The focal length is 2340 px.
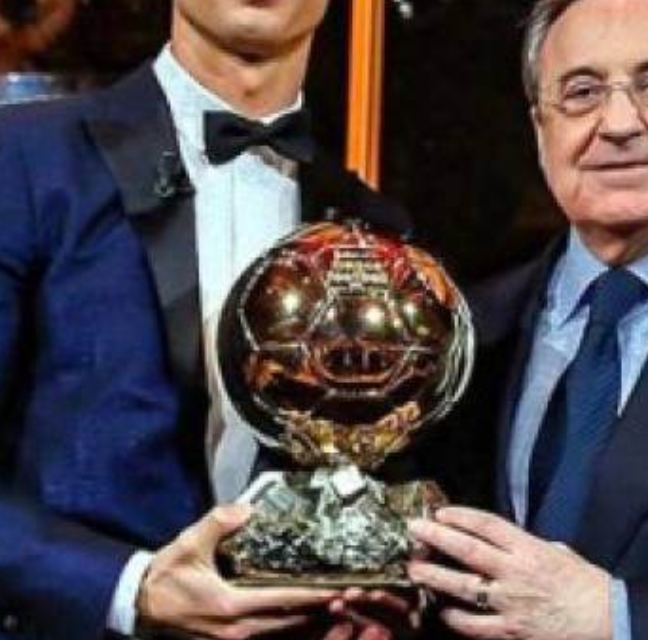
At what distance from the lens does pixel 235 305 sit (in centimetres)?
169

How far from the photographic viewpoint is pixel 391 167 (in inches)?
128

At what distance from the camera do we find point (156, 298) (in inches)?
70.3

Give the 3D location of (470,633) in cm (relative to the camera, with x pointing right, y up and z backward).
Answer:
(10, -22, -165)

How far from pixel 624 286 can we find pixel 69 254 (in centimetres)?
43

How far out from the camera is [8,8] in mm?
3242

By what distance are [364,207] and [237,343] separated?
0.98 feet

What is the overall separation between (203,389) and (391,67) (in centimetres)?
152

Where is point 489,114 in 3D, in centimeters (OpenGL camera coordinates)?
(23, 29, -327)

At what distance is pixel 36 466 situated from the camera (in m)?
1.80

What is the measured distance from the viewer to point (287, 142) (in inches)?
73.6

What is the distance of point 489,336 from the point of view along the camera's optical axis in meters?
1.93

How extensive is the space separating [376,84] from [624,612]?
1.56 m

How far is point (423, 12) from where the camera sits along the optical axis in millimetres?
3241

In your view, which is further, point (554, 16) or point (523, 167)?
point (523, 167)

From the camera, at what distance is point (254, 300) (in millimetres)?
1685

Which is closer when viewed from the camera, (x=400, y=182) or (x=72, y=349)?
(x=72, y=349)

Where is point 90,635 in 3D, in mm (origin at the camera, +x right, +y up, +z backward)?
(-170, -229, -1702)

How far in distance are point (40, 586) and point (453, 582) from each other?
0.31 meters

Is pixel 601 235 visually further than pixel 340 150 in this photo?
No

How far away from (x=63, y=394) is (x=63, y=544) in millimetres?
136
